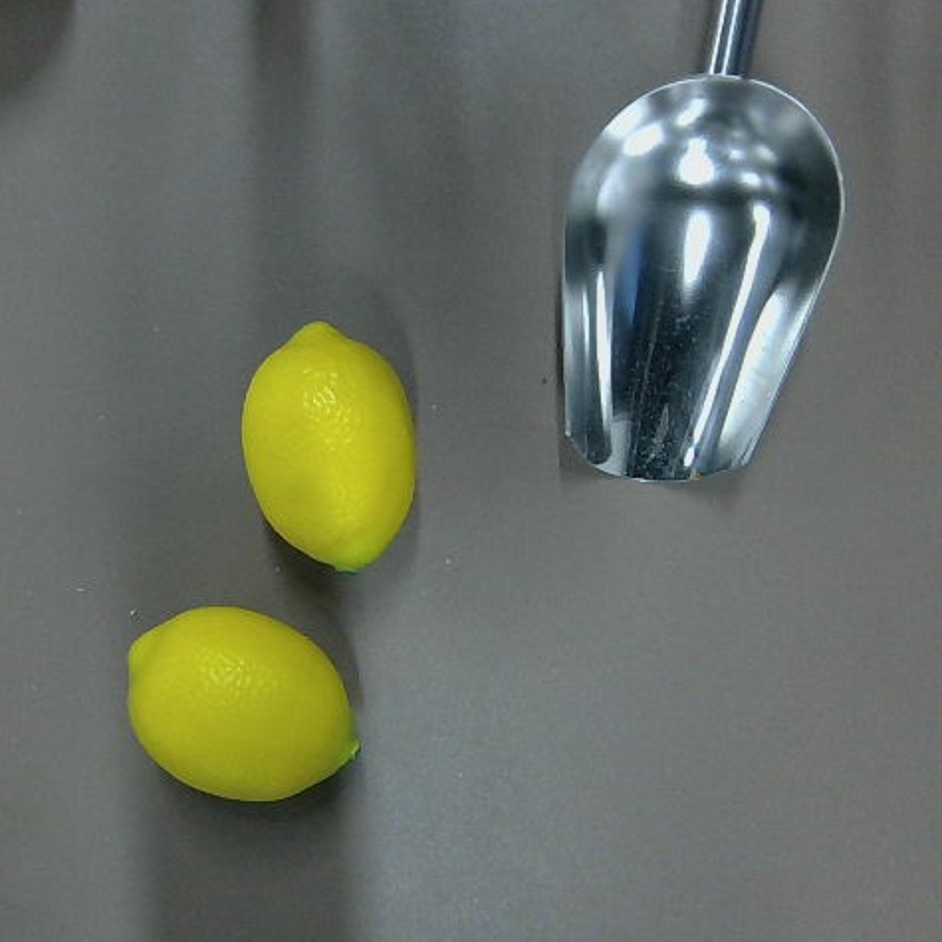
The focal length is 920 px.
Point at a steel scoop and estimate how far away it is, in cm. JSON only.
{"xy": [705, 217], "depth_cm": 33.6}
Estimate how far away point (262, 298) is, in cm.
38.3
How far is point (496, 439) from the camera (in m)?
0.375
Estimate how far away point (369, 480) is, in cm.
32.3
